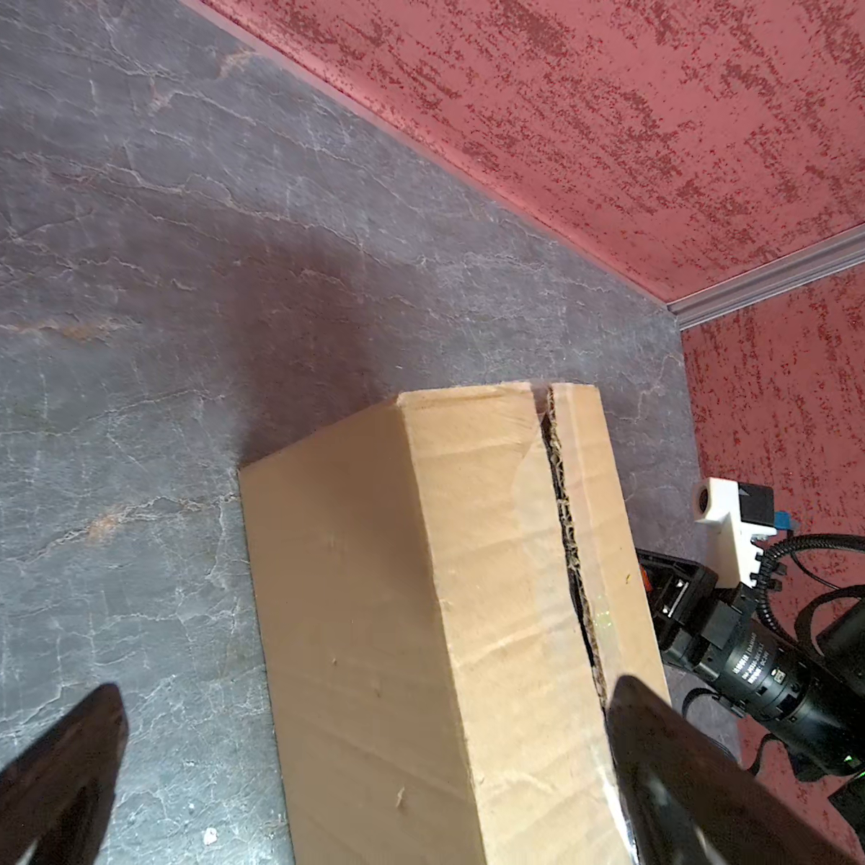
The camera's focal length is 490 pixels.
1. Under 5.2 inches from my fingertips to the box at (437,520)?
yes
